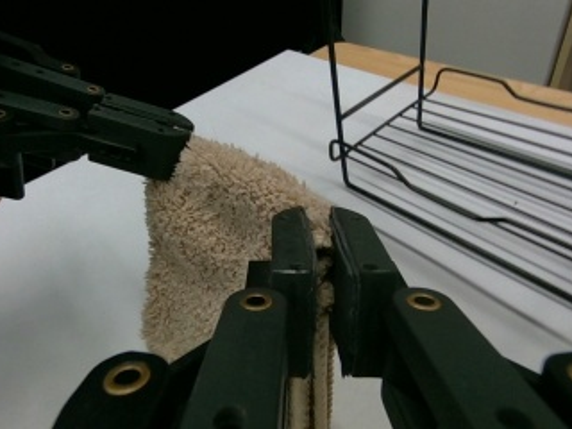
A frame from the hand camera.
Find the depth of the towel at (210, 222). Measure in centimeters. Number only. -> 15.9
Need depth of the spot at pixel (213, 197) from the camera. Measure in centimeters. Number only. -> 15.6
Is the distance from the camera to the spot at pixel (324, 354) greater than the distance to the spot at pixel (75, 286)? -> no
distance the towel at (210, 222) and the spot at pixel (15, 210)
Measure in centimeters. Number only. -> 34.6
distance from the spot at pixel (213, 197) to the spot at pixel (388, 283), in centimeters? Number only. -> 9.7
Of the spot at pixel (451, 92) and the spot at pixel (394, 59), is the latter farther from the camera? -> yes
Quick one: depth of the spot at pixel (388, 283), in centimeters? Number only. -> 7.5
i need the depth for the spot at pixel (15, 210)
Measure in centimeters. Number only. -> 39.8
